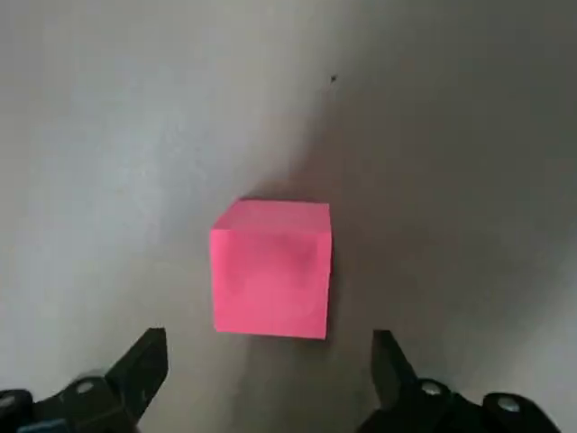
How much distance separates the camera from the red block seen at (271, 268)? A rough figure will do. Roughly 7 in from the viewpoint.
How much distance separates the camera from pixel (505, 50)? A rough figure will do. Roughly 7 in from the viewpoint.
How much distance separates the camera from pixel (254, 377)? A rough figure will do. Roughly 11 in from the viewpoint.
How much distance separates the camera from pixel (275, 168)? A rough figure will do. Roughly 9 in from the viewpoint.
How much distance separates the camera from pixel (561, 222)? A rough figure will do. Roughly 8 in from the viewpoint.
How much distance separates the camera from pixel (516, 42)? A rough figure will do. Roughly 7 in from the viewpoint.
